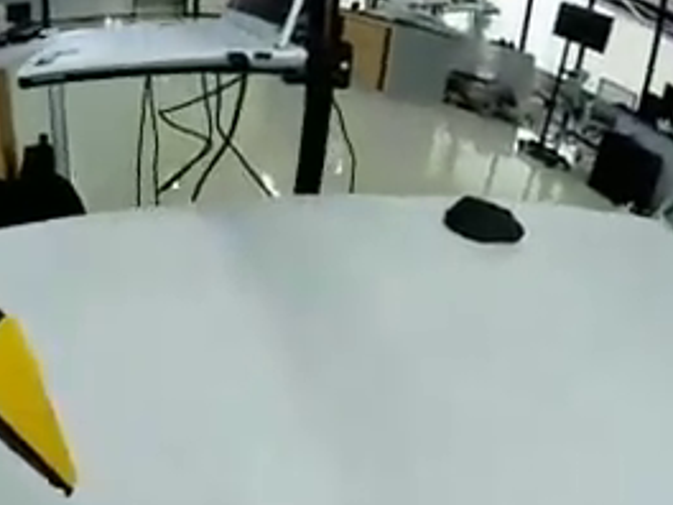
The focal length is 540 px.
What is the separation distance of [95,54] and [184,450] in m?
0.411

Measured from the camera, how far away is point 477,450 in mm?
320

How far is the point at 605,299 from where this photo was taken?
574 mm

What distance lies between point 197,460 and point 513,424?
0.218 meters

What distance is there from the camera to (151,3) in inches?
202.81

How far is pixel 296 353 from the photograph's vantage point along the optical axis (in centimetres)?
35.9

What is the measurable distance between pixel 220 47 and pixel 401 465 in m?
0.407

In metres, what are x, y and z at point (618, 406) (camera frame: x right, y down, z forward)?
(0.248, 0.107, 0.404)

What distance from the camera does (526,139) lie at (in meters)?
4.721

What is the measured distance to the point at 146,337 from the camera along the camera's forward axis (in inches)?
13.36

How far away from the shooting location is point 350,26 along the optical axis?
4.847m

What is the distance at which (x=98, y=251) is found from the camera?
0.424 m

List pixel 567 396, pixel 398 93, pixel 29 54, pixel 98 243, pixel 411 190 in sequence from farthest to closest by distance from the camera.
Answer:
pixel 398 93
pixel 411 190
pixel 29 54
pixel 98 243
pixel 567 396

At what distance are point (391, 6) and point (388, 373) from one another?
5.241 metres

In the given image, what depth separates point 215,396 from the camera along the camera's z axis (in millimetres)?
306

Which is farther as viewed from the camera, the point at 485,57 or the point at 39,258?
the point at 485,57

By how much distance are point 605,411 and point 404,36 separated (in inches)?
183.63

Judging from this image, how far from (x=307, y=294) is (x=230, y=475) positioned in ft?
0.614

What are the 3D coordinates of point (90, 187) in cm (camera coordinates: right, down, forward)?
(-98.9, -30.7, 206.7)

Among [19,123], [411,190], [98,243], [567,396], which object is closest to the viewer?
[567,396]

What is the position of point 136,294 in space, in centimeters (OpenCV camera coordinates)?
(-14.8, 2.9, 38.1)

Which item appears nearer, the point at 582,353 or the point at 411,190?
the point at 582,353
